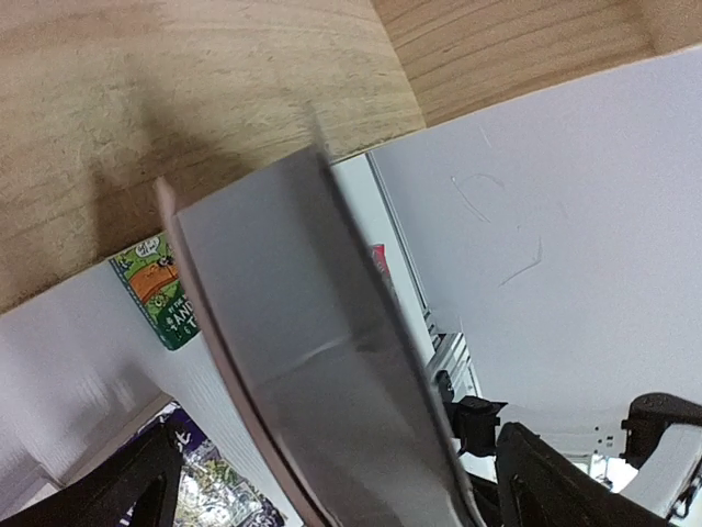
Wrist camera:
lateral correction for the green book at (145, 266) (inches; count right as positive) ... -6.6
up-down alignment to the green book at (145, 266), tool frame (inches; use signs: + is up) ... -1.7
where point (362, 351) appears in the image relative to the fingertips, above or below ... above
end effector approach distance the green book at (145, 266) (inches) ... 7.8
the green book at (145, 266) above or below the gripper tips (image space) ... above
